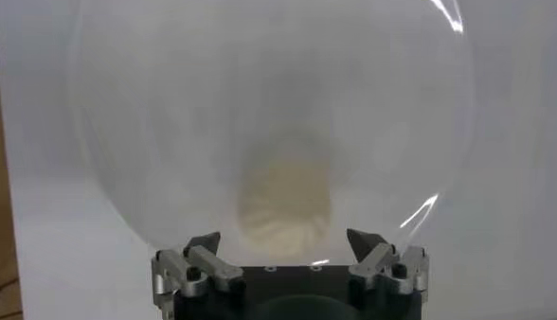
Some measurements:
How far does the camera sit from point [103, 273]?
About 244 millimetres.
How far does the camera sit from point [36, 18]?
About 213 millimetres.
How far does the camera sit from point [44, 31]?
About 215 millimetres.
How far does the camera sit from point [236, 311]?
About 133 millimetres.
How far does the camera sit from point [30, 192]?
About 225 millimetres.
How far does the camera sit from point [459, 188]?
About 315 millimetres.
